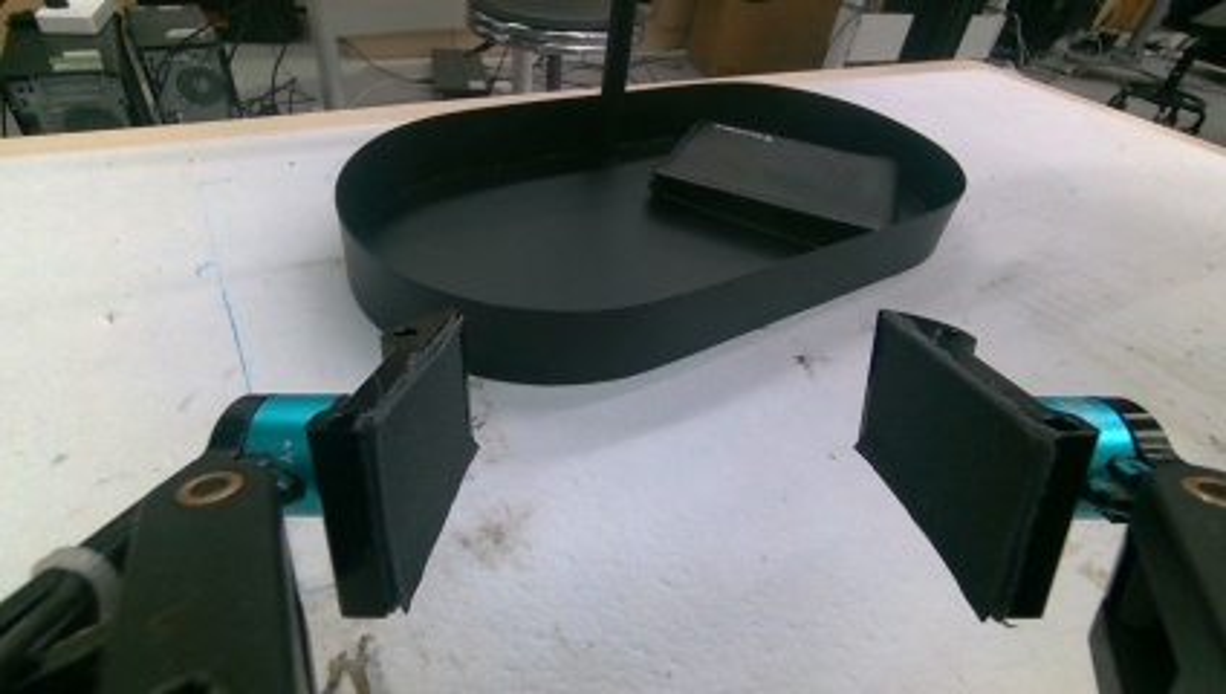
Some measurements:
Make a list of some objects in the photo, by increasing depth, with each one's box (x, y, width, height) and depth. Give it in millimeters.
1. black oval tray: [335, 84, 631, 301], 279 mm
2. computer tower: [0, 17, 153, 119], 1071 mm
3. computer tower: [127, 6, 110, 118], 1278 mm
4. black box: [431, 49, 61, 49], 1998 mm

